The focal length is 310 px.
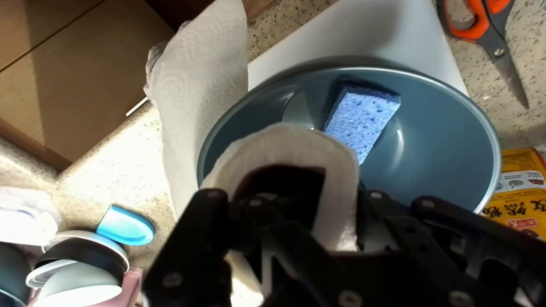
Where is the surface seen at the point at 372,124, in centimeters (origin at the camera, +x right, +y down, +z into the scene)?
(8.8, -2.7, 28.3)

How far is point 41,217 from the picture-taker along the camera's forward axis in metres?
0.557

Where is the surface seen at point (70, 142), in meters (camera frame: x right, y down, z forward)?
(-0.414, -0.023, 0.632)

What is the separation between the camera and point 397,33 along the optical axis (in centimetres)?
33.2

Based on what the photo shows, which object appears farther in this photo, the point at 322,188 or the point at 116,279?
the point at 116,279

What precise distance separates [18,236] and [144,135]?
348 mm

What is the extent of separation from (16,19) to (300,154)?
0.800 meters

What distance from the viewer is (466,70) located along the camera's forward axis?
36.1 centimetres

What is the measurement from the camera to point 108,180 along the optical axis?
1.777 feet

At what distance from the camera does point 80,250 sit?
2.013 ft

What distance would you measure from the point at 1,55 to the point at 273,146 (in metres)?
0.709

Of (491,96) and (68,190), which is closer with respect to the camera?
(491,96)

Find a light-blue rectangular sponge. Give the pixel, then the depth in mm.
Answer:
[362, 120], 283 mm

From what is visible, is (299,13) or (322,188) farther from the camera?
(299,13)

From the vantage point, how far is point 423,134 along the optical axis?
10.93 inches

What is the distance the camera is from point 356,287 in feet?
0.239

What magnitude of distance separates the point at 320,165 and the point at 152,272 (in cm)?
9.1

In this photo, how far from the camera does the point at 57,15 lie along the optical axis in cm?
74.7
